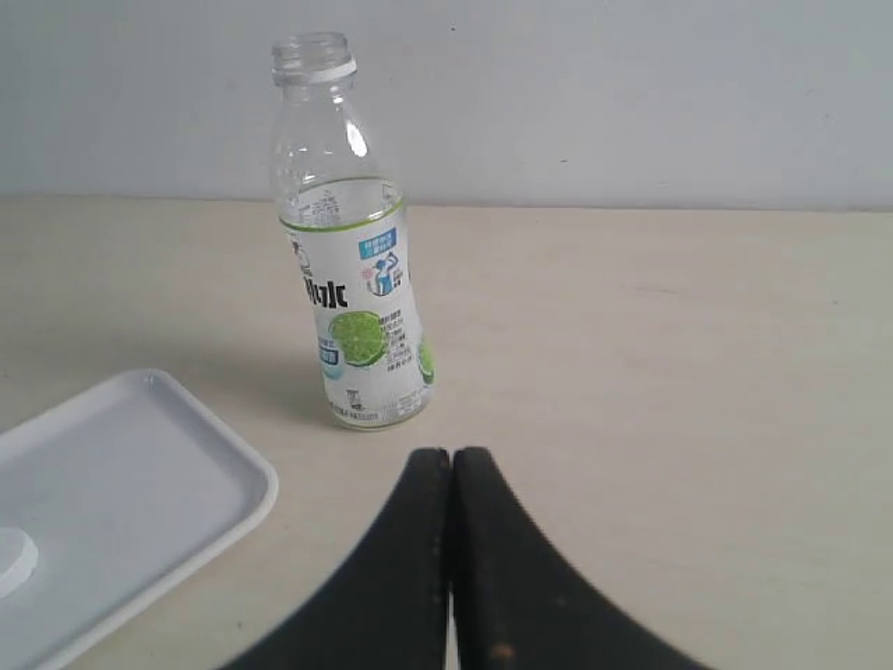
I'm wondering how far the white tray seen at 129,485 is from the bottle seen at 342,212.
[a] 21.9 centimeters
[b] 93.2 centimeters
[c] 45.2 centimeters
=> a
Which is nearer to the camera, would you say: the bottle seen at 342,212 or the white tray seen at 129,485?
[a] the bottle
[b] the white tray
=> a
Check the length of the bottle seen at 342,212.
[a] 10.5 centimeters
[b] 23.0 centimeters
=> b
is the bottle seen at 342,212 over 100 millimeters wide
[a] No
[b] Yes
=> a
